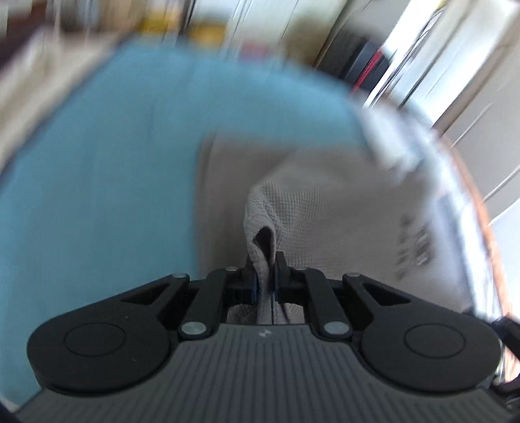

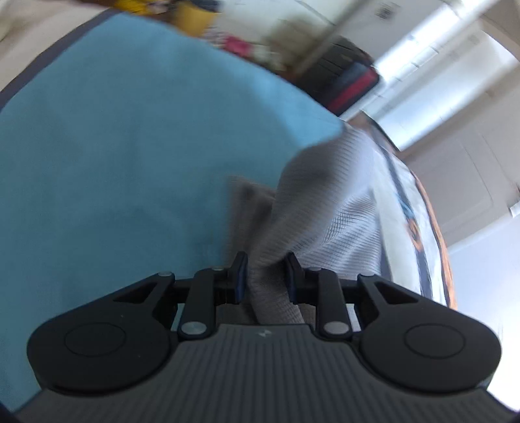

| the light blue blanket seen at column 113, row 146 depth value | 17.3 centimeters |
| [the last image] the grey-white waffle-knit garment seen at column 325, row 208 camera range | 14.4 centimeters |
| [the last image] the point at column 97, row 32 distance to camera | 21.3 centimeters |
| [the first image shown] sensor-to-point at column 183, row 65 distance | 34.4 centimeters |
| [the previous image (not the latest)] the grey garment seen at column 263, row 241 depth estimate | 14.5 centimeters |
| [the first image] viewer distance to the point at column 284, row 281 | 9.9 centimeters |
